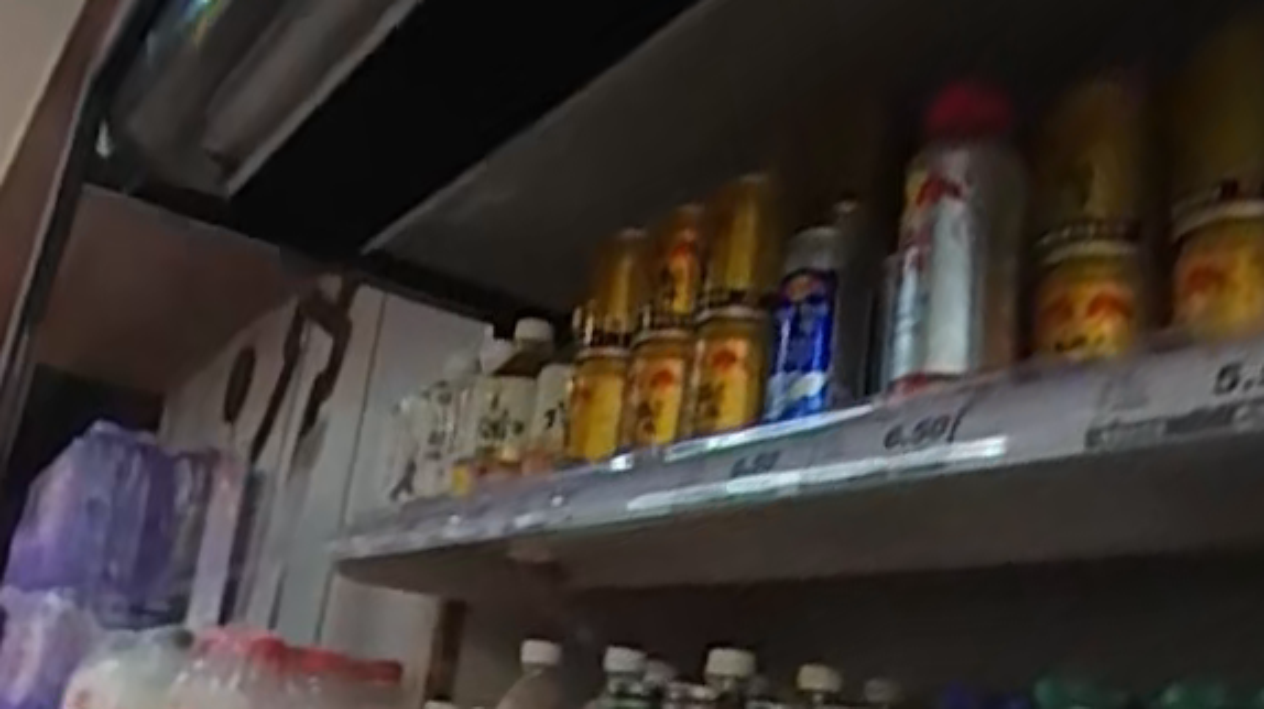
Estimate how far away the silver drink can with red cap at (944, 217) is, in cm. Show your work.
Endpoints: (969, 81), (948, 380)
Physical span ~ 14.8 cm
Span in the image = sqrt((969 - 948)**2 + (380 - 81)**2) = 300 px
Focal length ~ 1300 px
Depth = focal length * physical span / span in the image = 1300 * 14.8 / 300 = 64.1 cm
